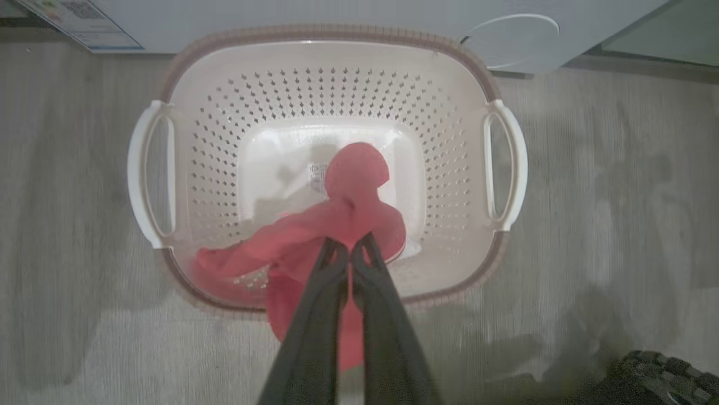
**From this vantage point, how far off is the spot at pixel column 84, row 286? Answer in meters.**
about 0.343 m

**From this vantage point, how far off is the spot at pixel column 144, row 26? Answer in meters.**
about 0.273 m

**From this vantage point, how far off is the spot at pixel column 254, row 379? Answer in meters.**
about 0.377 m

**From this vantage point, how far off is the spot at pixel column 66, row 157? Answer in meters.**
about 0.344 m

